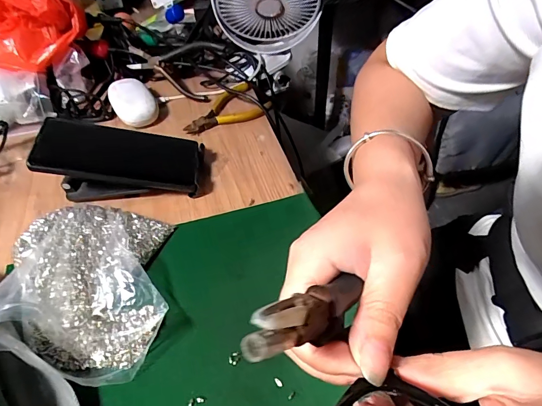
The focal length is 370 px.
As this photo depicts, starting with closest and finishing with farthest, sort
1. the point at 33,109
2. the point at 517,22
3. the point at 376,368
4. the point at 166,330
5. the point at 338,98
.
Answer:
the point at 376,368 → the point at 517,22 → the point at 166,330 → the point at 33,109 → the point at 338,98

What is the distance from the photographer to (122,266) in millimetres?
322

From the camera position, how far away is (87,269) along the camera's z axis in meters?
0.318

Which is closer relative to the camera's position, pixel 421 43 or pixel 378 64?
pixel 421 43

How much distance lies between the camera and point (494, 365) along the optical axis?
0.152 m

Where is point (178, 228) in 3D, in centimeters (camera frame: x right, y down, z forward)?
(-9.5, 2.6, 37.2)

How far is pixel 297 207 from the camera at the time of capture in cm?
37.7

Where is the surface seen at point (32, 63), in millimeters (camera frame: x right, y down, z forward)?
(-329, -192, 491)

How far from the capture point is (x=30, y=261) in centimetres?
31.4

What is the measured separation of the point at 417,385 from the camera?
15.9 cm

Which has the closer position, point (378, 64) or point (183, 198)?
point (378, 64)

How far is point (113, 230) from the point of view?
0.343 meters

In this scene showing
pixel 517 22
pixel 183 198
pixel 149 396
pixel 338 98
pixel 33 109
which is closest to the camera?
pixel 517 22

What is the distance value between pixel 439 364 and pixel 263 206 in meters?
0.249

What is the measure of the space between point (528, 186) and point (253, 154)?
287mm

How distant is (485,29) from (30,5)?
518 mm

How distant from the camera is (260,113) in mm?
486

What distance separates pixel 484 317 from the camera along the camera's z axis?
1.056ft

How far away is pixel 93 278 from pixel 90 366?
7.1 centimetres

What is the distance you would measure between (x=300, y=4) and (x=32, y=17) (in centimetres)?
36.6

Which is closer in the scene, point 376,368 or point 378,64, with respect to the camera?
point 376,368

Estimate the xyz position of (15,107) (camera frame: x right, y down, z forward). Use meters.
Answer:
(-0.340, -0.127, 0.471)

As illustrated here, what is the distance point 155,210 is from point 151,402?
0.624ft
